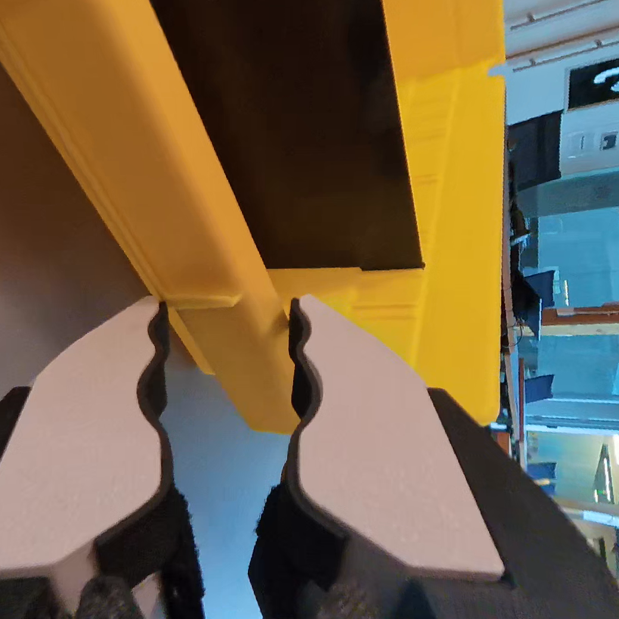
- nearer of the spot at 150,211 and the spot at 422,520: spot at 422,520
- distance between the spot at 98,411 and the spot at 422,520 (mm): 56
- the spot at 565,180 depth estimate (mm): 5557
